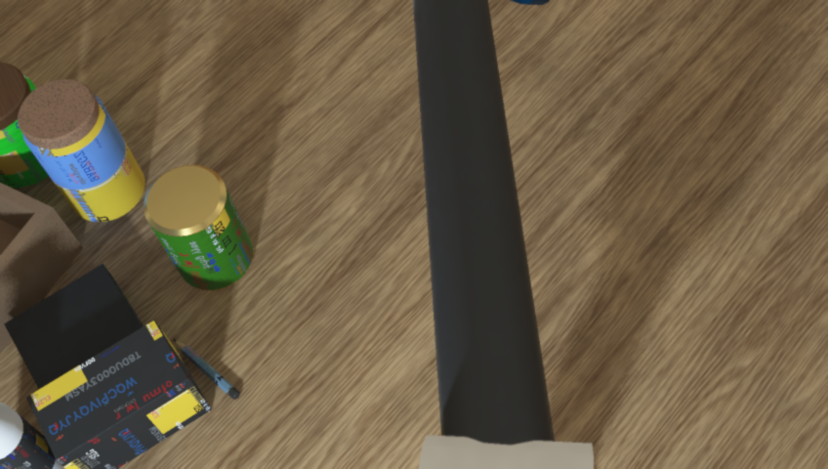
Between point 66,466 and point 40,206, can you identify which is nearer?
point 66,466

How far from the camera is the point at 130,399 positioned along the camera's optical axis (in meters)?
0.852

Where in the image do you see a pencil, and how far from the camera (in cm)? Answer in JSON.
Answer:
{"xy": [208, 370], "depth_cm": 92.8}

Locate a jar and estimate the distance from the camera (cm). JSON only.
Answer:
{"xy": [81, 149], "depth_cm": 93.1}

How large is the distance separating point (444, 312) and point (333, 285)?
504 mm

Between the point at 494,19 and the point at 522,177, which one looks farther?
the point at 494,19

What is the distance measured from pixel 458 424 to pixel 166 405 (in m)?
0.498

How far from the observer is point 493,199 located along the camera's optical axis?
510mm

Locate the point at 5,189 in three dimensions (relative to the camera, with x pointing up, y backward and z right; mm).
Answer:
(43, -971, -384)

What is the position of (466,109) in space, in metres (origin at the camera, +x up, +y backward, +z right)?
(0.067, -0.554, 0.028)

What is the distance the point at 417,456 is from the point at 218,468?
17.2 cm

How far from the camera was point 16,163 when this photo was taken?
1.024m

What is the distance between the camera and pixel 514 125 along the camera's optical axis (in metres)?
1.043

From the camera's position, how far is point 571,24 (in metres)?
1.103

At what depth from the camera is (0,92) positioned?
0.994m

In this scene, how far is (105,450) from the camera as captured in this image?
0.863 meters

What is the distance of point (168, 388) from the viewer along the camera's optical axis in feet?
2.800

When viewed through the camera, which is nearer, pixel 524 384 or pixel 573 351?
pixel 524 384

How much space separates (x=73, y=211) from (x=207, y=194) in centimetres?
21.6
